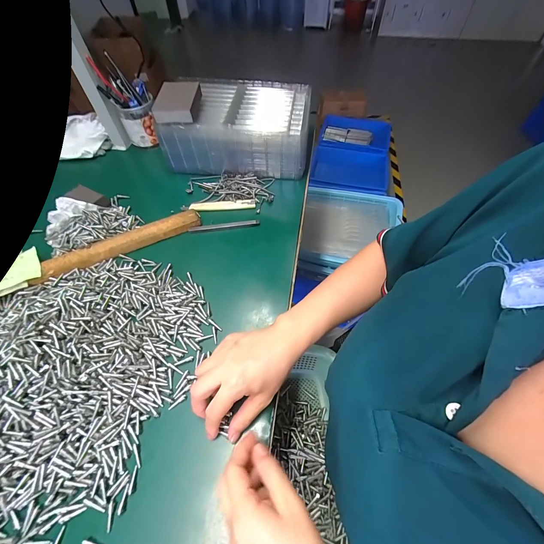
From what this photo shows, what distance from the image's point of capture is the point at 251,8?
180.6 cm

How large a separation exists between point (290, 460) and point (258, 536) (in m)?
0.201

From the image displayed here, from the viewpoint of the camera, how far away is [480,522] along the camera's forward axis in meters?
0.143

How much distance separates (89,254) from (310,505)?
49.4 cm

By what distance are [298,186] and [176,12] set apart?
236.9 centimetres

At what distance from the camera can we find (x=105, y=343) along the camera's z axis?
36.0cm

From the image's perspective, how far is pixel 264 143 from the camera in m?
0.483

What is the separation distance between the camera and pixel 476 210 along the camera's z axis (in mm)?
217

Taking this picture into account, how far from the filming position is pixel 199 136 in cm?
48.5

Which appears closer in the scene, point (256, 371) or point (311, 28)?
point (256, 371)

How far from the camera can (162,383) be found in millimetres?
339

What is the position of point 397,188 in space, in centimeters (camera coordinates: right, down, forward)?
(72.3, -47.7, 155.8)

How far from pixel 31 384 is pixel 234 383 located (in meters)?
0.238

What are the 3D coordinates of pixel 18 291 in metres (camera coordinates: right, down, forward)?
(-0.376, 0.030, 0.402)

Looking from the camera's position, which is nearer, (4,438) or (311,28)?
(4,438)

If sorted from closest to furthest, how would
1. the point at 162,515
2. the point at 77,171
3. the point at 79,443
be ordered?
the point at 162,515, the point at 79,443, the point at 77,171

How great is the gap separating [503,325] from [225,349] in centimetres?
24.9

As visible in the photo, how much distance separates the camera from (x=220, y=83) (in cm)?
53.7

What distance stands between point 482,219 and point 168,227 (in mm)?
422

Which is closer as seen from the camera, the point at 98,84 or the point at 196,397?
the point at 196,397

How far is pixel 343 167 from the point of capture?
1475 mm

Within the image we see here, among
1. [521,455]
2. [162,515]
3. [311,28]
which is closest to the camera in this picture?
[521,455]

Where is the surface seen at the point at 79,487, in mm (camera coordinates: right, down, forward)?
(-201, 225, 283)
